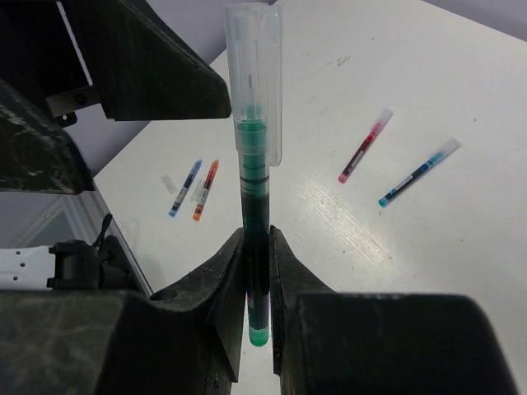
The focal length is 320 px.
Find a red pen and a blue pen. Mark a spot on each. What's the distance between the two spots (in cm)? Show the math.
Red pen: pixel (387, 113), depth ≈ 51.7 cm
Blue pen: pixel (453, 144), depth ≈ 46.3 cm
Difference across the image ≈ 9.6 cm
Depth difference = 51.7 - 46.3 = 5.4 cm
Total distance = sqrt(difference across the image^2 + depth difference^2) = sqrt(9.6^2 + 5.4^2) = 11.0 cm
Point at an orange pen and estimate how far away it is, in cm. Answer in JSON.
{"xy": [215, 164], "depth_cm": 60.1}
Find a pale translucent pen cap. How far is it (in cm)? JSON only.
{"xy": [253, 24], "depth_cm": 7.8}
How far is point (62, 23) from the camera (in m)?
0.146
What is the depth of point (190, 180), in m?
0.610
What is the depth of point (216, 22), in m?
0.687
